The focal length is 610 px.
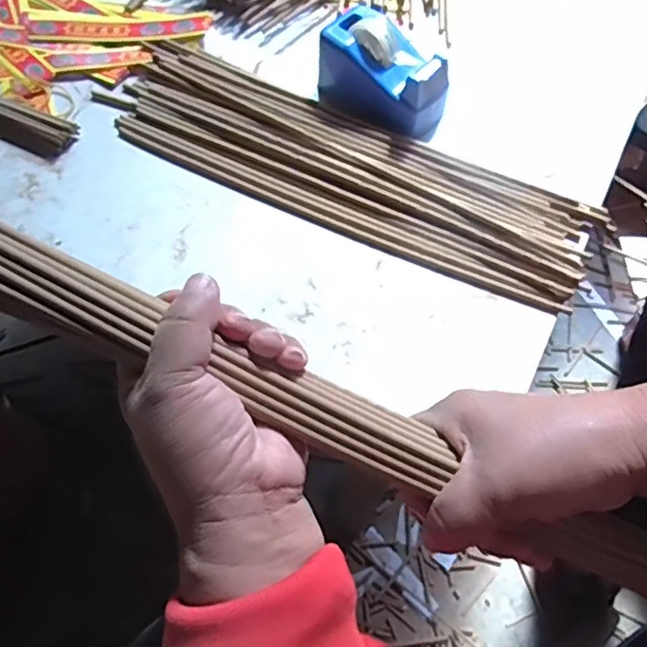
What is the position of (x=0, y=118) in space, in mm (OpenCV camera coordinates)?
(-246, -156, 470)

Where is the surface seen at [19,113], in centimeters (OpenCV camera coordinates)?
(-23.1, -15.9, 46.8)

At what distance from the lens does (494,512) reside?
250 millimetres

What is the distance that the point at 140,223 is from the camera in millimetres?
436

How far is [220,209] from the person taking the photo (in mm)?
441

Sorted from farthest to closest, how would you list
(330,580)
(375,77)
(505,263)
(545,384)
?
(545,384) > (375,77) > (505,263) > (330,580)

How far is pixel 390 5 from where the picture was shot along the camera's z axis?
54.1 centimetres

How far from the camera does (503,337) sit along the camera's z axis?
39.4cm

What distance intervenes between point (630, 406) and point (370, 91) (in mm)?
311

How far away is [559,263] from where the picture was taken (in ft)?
1.339

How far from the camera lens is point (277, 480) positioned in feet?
0.839

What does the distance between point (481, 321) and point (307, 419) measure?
17.6 centimetres

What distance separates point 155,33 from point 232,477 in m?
0.424

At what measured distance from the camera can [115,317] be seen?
0.264 m

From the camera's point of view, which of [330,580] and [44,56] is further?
[44,56]

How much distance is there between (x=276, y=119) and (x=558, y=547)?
1.158 feet

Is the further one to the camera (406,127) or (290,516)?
(406,127)

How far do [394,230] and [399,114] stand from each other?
0.313 ft

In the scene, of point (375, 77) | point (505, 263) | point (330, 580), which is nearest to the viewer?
point (330, 580)

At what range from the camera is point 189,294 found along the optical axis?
0.257 m

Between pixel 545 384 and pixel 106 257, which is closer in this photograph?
pixel 106 257

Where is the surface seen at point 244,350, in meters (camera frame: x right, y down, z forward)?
(-0.035, 0.012, 0.270)

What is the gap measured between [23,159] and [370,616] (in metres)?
0.592
